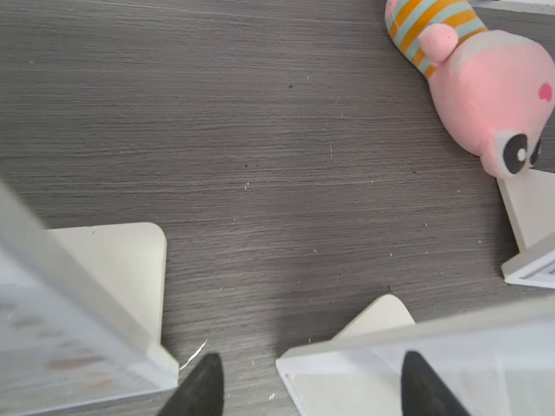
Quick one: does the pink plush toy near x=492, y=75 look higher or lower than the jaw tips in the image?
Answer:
higher
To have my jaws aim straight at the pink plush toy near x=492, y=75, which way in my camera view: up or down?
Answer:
up
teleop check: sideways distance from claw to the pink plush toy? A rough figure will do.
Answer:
right by 147 millimeters
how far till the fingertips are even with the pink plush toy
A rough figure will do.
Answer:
203 millimeters
